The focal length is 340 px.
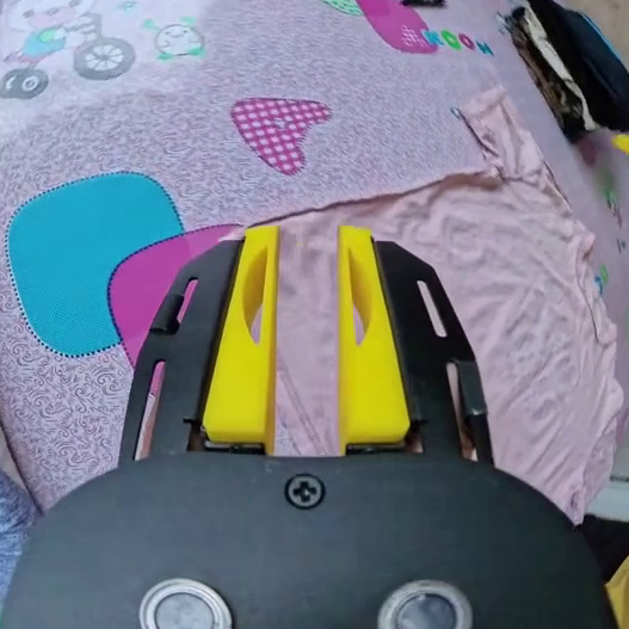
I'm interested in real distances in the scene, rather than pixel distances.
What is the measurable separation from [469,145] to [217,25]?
38.6 cm

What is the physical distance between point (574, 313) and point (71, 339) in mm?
714

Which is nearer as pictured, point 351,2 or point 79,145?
point 79,145

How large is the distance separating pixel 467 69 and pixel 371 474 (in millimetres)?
650

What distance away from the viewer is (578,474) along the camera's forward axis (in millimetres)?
492

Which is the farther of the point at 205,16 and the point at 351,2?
the point at 351,2

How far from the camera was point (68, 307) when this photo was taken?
226 mm

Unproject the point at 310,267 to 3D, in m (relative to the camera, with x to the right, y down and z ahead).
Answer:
(-0.003, -0.043, 0.310)

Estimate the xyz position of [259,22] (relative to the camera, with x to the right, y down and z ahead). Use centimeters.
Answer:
(-7.0, -33.9, 29.1)

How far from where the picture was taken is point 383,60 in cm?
36.4

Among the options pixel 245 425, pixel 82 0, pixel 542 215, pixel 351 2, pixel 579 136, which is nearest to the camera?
pixel 245 425

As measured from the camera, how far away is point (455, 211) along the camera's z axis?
391 mm

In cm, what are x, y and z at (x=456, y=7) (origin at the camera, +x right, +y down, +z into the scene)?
(31.2, -63.4, 46.9)

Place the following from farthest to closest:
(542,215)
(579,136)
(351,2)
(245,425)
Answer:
(579,136), (542,215), (351,2), (245,425)

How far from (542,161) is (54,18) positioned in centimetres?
80.8

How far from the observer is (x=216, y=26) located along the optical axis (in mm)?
271

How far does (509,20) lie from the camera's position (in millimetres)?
526

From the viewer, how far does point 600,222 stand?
62.6cm

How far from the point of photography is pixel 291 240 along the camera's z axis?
11.96 inches

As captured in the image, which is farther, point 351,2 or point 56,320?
point 351,2

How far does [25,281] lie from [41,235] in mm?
39

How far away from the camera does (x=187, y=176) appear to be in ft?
0.87

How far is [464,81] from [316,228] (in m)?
0.41
